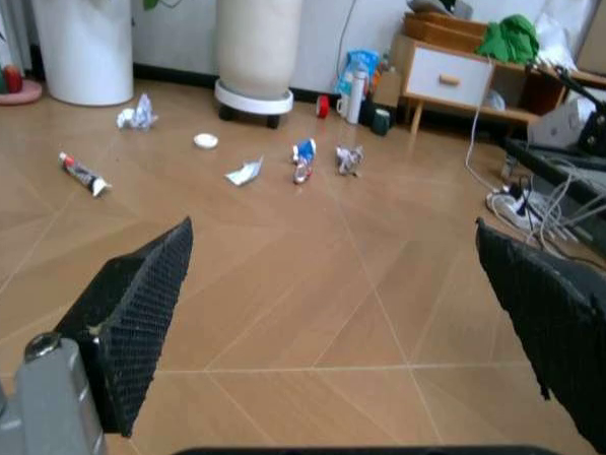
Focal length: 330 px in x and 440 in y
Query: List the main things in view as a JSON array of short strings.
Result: ["gripper fingers", "wood-look floor", "crumpled wrappers", "tube", "round white disc", "large white container", "pot on a wheeled stand", "wooden cabinet with white drawer", "green cloth", "blue bag", "white cables"]
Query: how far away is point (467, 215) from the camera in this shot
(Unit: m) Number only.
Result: 1.27
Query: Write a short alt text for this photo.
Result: A robot gripper's view of a wood-look floor scattered with small pieces of litter, with a cabinet and tangled cables to the right.
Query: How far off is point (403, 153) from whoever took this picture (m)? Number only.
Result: 1.67
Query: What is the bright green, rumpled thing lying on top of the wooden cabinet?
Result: A piece of cloth
